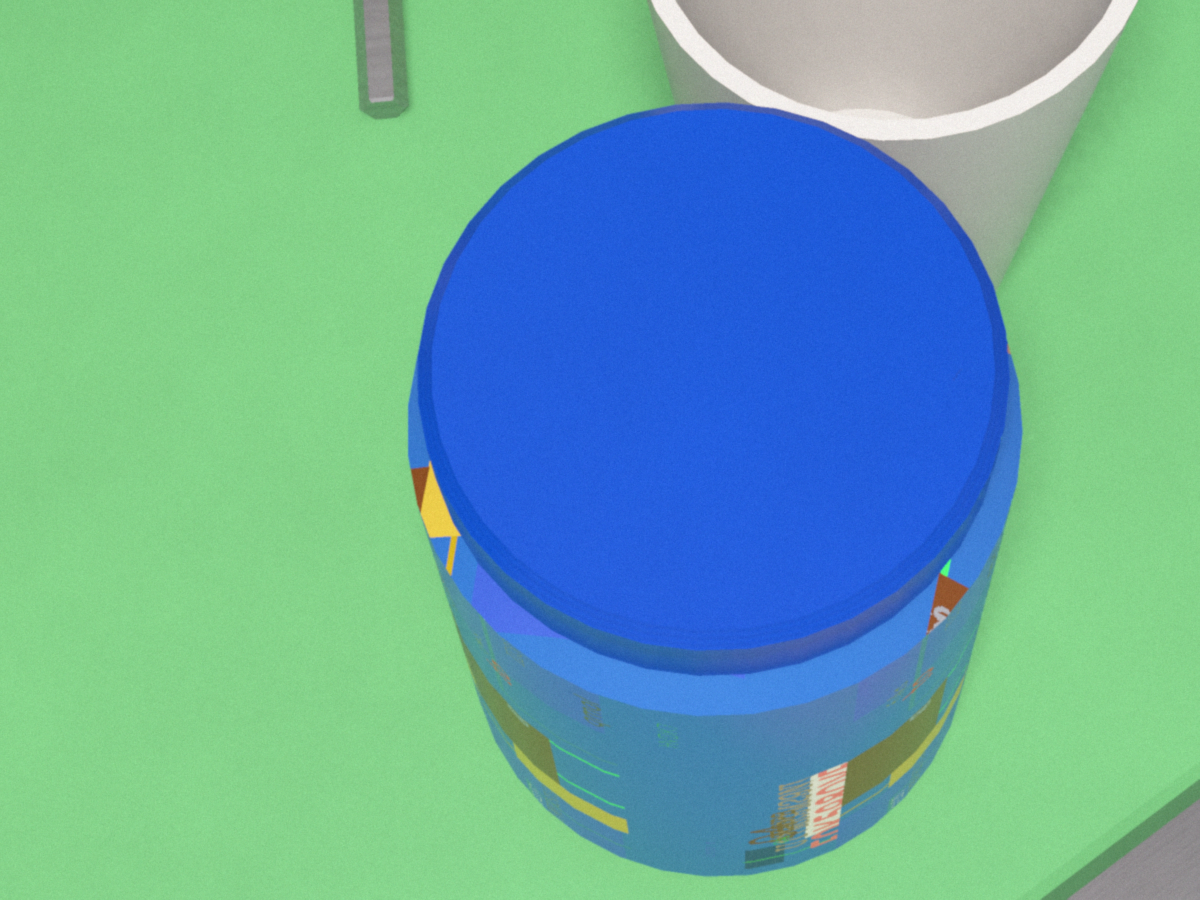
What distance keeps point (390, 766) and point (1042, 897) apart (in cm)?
10.7

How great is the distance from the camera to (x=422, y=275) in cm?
49.5

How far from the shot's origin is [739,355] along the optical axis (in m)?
0.356

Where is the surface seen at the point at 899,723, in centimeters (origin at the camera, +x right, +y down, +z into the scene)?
(4.2, 3.8, 39.7)

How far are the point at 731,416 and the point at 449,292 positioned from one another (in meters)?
0.040

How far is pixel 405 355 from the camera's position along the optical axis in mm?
490

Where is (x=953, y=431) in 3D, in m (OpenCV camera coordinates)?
(0.044, -0.002, 0.351)

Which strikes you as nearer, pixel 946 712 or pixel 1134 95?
pixel 946 712

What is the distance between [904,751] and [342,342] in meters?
0.132

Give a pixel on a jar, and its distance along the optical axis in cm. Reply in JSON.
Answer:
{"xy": [715, 479], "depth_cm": 35.0}

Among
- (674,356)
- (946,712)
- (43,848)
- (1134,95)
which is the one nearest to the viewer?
(674,356)

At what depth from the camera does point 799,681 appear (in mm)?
359

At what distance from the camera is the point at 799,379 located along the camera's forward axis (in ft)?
1.162

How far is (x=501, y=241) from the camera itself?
36.3 centimetres

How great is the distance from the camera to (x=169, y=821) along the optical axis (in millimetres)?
463

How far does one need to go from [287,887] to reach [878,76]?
170 millimetres

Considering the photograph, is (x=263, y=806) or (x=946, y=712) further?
(x=263, y=806)

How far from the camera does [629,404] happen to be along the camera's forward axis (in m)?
0.354
